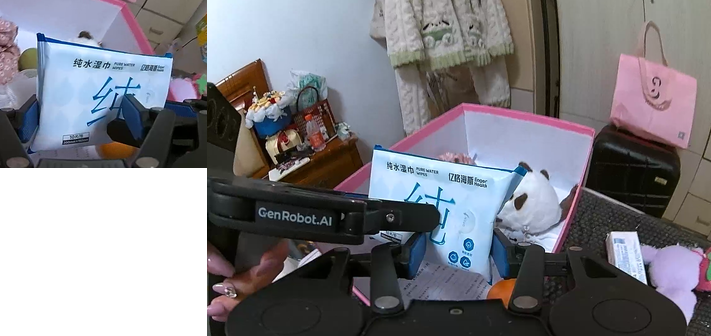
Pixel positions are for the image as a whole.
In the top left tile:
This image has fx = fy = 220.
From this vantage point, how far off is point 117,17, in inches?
About 13.8 in
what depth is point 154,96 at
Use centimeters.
About 18.1 cm
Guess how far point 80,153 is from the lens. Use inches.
About 10.0 in
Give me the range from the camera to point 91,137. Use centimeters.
About 15.9 cm
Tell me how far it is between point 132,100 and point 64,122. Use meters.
About 0.046 m
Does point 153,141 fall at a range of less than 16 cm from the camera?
Yes
